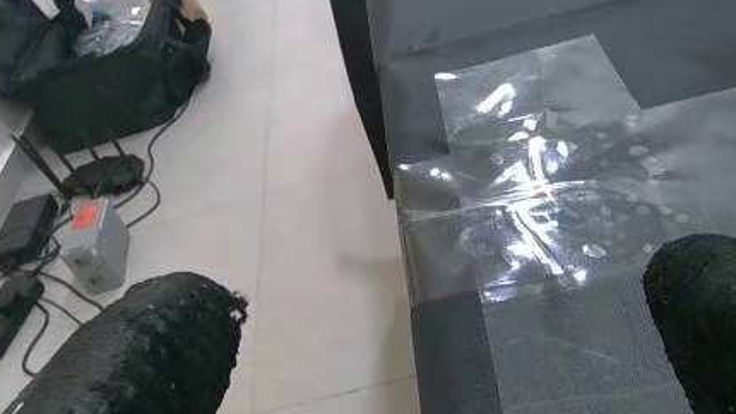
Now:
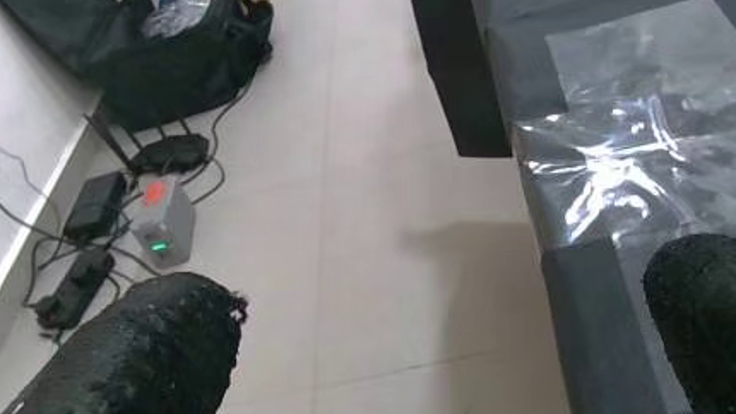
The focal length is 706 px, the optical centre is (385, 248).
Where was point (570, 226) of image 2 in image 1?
[442, 277]
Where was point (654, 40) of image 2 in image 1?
[538, 80]
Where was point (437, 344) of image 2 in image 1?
[375, 367]
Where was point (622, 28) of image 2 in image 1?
[507, 67]
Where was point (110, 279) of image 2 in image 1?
[39, 307]
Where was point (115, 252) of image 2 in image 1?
[44, 278]
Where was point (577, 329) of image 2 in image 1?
[438, 389]
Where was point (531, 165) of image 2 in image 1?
[408, 211]
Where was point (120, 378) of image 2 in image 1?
on the gripper
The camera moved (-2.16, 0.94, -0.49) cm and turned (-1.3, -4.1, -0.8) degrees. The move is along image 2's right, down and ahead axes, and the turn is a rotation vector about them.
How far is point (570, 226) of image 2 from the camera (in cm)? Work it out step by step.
Match in image 1: (442, 277)
Lens distortion: small
Without the rotation = (442, 277) rotated by (1.3, 4.1, 0.8) degrees = (493, 262)
Parallax in x = 493 - 570 = -77 px
Pixels from centre = 493 - 385 = 108 px
Depth = (focal length × move right - pixels from centre × move ahead) / parallax = (706 × (-2.16) - 108 × (-0.49)) / (-77) = (-1524.96 - (-52.92)) / (-77) = -1472.04 / (-77) = 19.1 cm
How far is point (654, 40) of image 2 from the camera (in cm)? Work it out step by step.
Match in image 1: (538, 80)
Lens distortion: small
Without the rotation = (538, 80) rotated by (1.3, 4.1, 0.8) degrees = (595, 62)
Parallax in x = 595 - 654 = -59 px
Pixels from centre = 595 - 385 = 210 px
Depth = (focal length × move right - pixels from centre × move ahead) / parallax = (706 × (-2.16) - 210 × (-0.49)) / (-59) = (-1524.96 - (-102.9)) / (-59) = -1422.06 / (-59) = 24.1 cm
